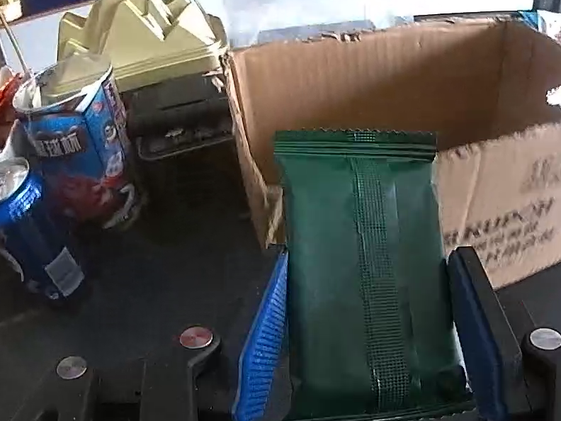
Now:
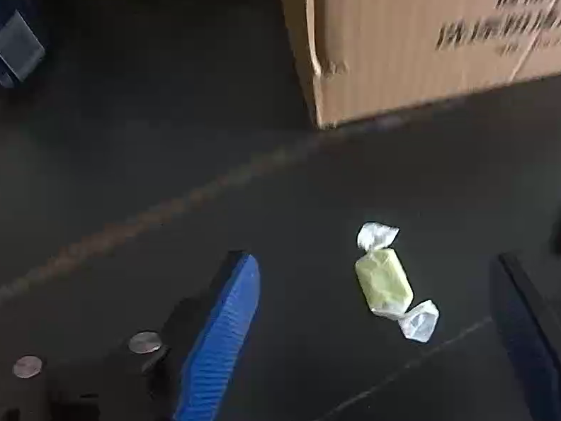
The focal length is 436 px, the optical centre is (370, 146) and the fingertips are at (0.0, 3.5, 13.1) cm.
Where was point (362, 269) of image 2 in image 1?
out of view
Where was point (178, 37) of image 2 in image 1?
[191, 278]
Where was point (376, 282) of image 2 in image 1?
out of view
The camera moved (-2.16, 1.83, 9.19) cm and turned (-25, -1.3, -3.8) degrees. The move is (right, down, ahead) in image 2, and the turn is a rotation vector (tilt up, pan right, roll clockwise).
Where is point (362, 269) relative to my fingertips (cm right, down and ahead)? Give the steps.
In image 1: out of view, so can't triangulate
Depth by eye ≈ 16.9 cm
Right of the camera = (x − centre x) × depth / focal length = (362 − 370) × 16.9 / 436 = -0.3 cm
Down from the camera = (y − centre y) × depth / focal length = (269 − 146) × 16.9 / 436 = 4.8 cm
From the fingertips = (right, down, depth) − fingertips = (-0.3, 4.8, 16.9) − (0.0, 3.5, 13.1) = (-0.3, 1.3, 3.8) cm
Between the fingers? no
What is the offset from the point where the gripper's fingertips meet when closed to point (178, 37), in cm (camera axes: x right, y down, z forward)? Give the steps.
In image 1: (191, 278)
Lens distortion: too large to triangulate
Depth by eye ≈ 23.3 cm
Right of the camera ≈ -11.3 cm
Down from the camera ≈ -6.4 cm
From the fingertips = (right, down, depth) − fingertips = (-11.3, -6.4, 23.3) − (0.0, 3.5, 13.1) = (-11.3, -9.9, 10.2) cm
Between the fingers? no
